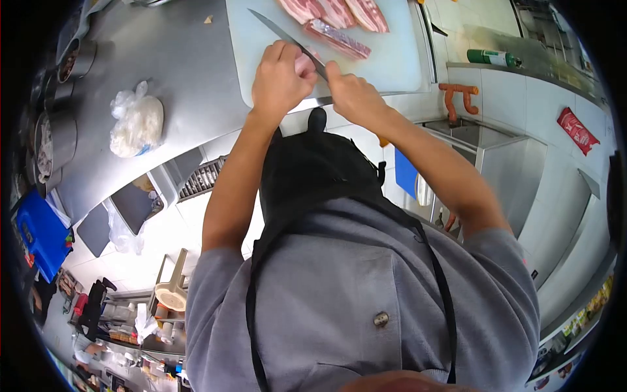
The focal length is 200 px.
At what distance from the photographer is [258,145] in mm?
273

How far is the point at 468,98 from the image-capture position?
1036mm

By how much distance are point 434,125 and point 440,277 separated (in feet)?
5.278

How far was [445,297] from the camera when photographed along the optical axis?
0.422 feet

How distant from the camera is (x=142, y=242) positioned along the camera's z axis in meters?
0.620

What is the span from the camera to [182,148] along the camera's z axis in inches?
13.65

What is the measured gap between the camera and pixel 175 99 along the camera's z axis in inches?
11.95

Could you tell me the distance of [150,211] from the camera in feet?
2.107

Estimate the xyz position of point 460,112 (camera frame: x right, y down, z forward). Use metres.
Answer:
(1.133, -0.706, 1.176)

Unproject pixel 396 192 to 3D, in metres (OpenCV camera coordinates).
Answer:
(0.675, -0.072, 1.626)

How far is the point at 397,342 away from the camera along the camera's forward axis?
4.51 inches

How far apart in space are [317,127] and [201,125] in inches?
36.72

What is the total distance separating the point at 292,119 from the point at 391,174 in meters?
0.890

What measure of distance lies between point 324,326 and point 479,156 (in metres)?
0.895

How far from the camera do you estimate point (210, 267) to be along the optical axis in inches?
8.78

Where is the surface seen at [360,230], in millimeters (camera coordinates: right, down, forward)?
(47, 32, 217)

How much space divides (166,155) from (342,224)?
0.401m
